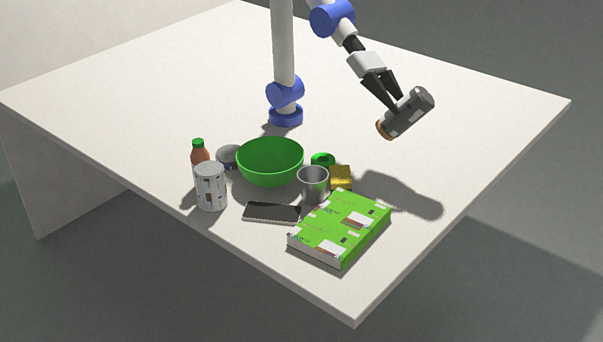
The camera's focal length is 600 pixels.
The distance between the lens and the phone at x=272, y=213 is 1.47m.
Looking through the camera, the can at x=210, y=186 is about 1.44m away.
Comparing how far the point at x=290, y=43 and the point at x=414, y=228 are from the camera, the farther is the point at x=290, y=43.
